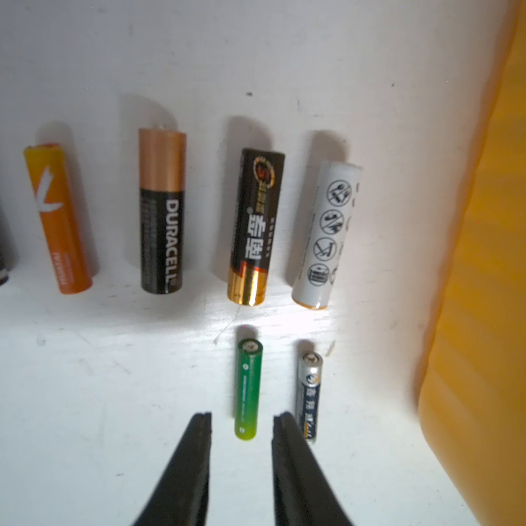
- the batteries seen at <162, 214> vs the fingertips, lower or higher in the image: Higher
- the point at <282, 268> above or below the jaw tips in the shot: Above
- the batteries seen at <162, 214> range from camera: 0.09 m
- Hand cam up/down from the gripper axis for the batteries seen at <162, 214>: Up
